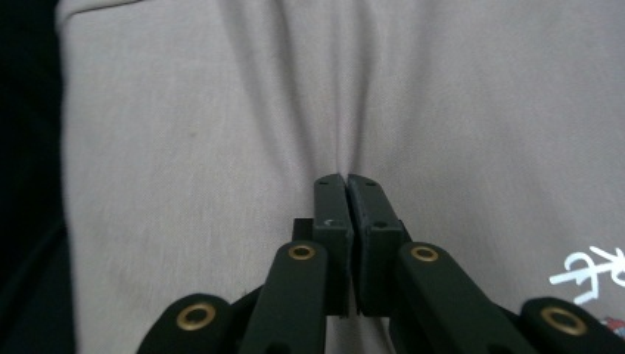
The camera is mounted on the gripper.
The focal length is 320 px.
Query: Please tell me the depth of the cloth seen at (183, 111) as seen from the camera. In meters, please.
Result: about 0.177 m
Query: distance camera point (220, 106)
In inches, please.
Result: about 6.9 in
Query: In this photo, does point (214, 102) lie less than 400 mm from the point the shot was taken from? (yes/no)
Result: yes
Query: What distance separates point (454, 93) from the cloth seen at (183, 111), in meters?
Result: about 0.147 m
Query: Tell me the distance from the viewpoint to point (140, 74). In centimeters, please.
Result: about 18.5 cm
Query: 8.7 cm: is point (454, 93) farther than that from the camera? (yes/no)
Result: yes
